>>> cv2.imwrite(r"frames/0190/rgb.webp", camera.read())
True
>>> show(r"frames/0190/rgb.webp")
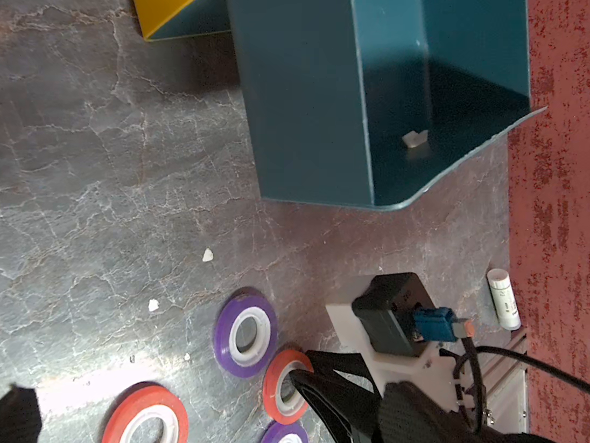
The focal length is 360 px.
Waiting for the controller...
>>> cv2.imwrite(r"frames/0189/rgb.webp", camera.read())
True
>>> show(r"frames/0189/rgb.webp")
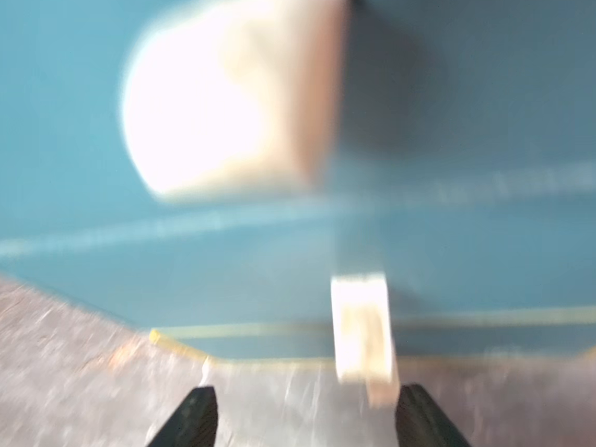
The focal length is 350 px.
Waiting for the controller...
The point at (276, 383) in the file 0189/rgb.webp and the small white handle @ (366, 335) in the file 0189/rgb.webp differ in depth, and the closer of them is the small white handle @ (366, 335) in the file 0189/rgb.webp.
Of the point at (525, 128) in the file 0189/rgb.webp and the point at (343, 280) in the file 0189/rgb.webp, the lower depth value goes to the point at (525, 128) in the file 0189/rgb.webp.
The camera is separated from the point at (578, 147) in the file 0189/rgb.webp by 5.0 cm.
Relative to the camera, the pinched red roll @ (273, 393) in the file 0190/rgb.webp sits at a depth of 28.6 cm.
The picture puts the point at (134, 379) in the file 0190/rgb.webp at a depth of 20.9 cm.
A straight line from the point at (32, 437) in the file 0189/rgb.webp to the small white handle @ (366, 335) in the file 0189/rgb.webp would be 24.9 cm long.
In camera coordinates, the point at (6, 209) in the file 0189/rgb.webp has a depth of 7.1 cm.
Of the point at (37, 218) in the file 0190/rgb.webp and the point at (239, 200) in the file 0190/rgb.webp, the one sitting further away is the point at (239, 200) in the file 0190/rgb.webp.
